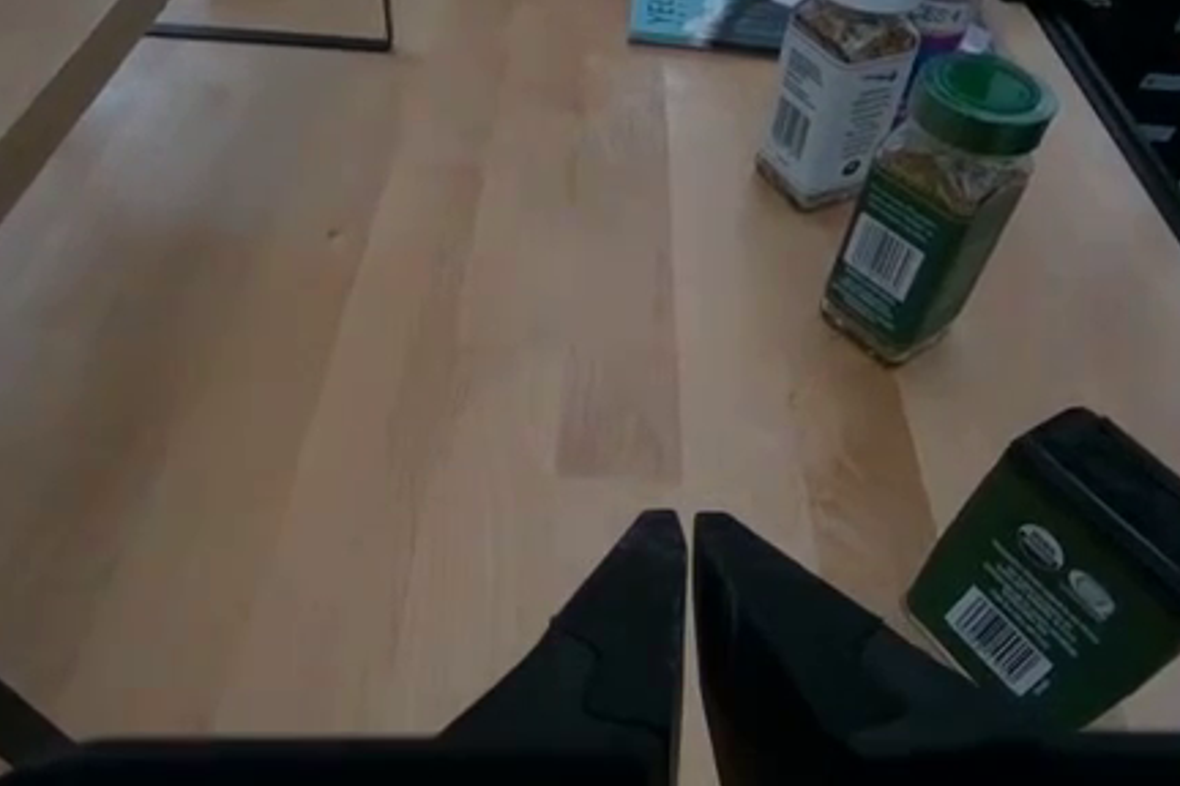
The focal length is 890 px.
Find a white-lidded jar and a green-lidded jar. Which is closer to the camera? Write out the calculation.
White-lidded jar: at (837, 66), depth: about 36.0 cm
Green-lidded jar: at (930, 203), depth: about 29.7 cm
Compare the depths: 29.7 < 36.0
Answer: green-lidded jar
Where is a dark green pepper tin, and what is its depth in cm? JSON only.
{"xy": [1083, 571], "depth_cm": 21.4}
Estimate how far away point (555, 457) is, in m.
0.306
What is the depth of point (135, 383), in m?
0.312
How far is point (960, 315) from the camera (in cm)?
37.2
